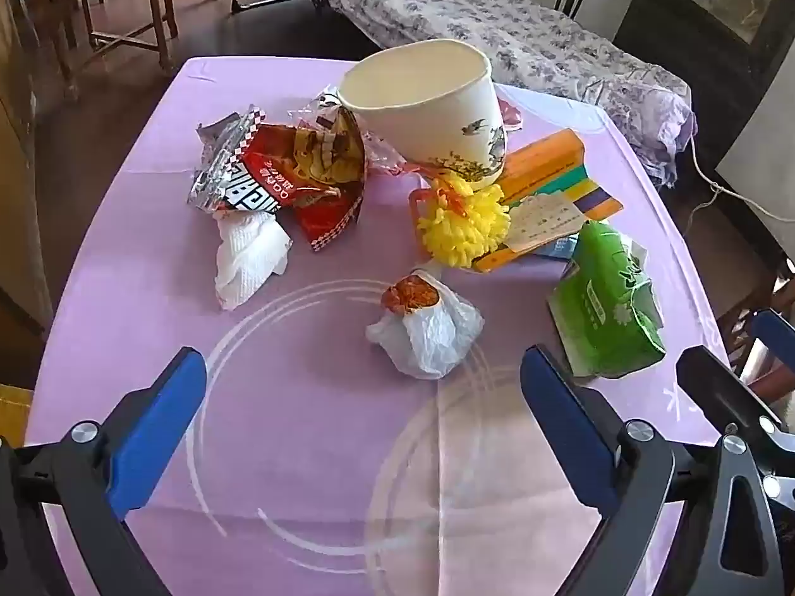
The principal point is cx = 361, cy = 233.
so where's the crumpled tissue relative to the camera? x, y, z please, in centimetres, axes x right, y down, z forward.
(-5.7, 0.9, 19.0)
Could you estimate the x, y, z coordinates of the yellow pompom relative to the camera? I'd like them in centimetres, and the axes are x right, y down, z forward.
(4.8, -0.9, 18.5)
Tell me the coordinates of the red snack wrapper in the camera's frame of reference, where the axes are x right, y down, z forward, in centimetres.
(-4.0, -3.3, 19.7)
